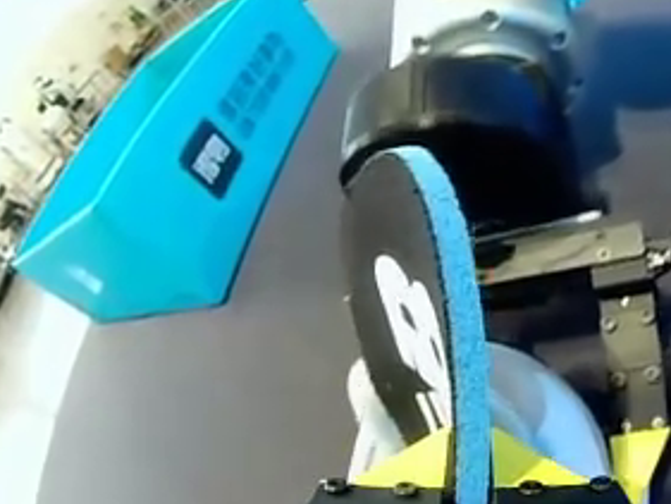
Pixel [103, 94] has a depth from the camera of 578.0 centimetres.
Of pixel [44, 134] and pixel [278, 237], the one in front from the camera's view is pixel [278, 237].
The distance between the lens and pixel [457, 335] is 9.2 centimetres.
